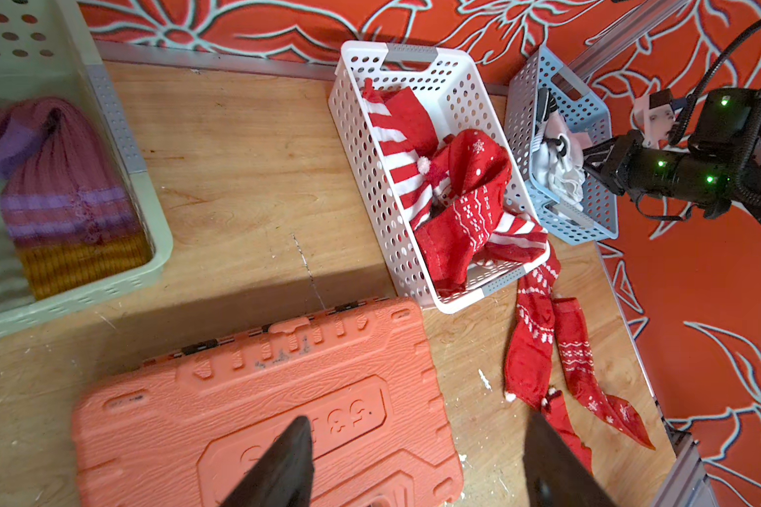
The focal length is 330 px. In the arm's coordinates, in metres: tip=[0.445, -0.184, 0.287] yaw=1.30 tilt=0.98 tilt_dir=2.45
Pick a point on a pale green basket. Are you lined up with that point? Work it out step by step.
Pale green basket: at (23, 51)
Where the gripper would land if lowered vertically: (279, 404)
Error right in the picture ≈ -0.220 m
Error up in the picture ≈ 0.238 m
Picture right, in the arm's axes = (cos(yaw), sin(yaw)) = (cos(1.30), sin(1.30)) = (0.267, 0.964)
Picture up, in the arm's axes = (-sin(yaw), cos(yaw)) = (-0.964, 0.267)
Move = error right × picture right + error up × picture up = -0.220 × (0.267, 0.964) + 0.238 × (-0.964, 0.267) = (-0.288, -0.149) m
New position = tip + move = (0.445, -0.184) + (-0.288, -0.149) = (0.157, -0.333) m
Length of the move = √((-0.288)² + (-0.149)²) = 0.324 m
Lined up (within 0.02 m)? 0.324 ≥ 0.02, so no
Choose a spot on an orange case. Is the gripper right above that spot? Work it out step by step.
Orange case: at (175, 426)
Where the gripper would land if lowered vertically: (279, 404)
Error right in the picture ≈ -0.065 m
Error up in the picture ≈ -0.011 m
Picture right, in the arm's axes = (cos(yaw), sin(yaw)) = (cos(1.30), sin(1.30)) = (0.267, 0.964)
Picture up, in the arm's axes = (-sin(yaw), cos(yaw)) = (-0.964, 0.267)
Move = error right × picture right + error up × picture up = -0.065 × (0.267, 0.964) + (-0.011) × (-0.964, 0.267) = (-0.007, -0.066) m
New position = tip + move = (0.445, -0.184) + (-0.007, -0.066) = (0.438, -0.250) m
Length of the move = √((-0.007)² + (-0.066)²) = 0.066 m
Lined up (within 0.02 m)? 0.066 ≥ 0.02, so no
